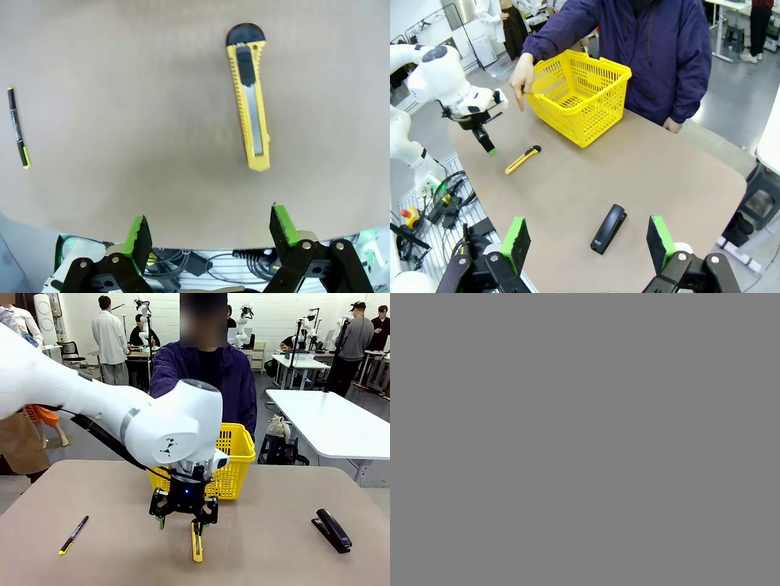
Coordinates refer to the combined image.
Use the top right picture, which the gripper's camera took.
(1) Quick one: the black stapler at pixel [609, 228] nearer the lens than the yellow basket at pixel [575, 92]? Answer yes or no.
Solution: Yes
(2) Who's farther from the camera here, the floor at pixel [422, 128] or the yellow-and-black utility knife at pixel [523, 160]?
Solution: The floor is the farther one.
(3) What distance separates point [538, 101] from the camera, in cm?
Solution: Its depth is about 67.4 cm.
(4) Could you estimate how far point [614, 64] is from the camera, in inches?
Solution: Estimated at 25.5 in.
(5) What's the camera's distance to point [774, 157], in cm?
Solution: Somewhere near 54.6 cm.
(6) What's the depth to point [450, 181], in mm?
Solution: It's 914 mm away.
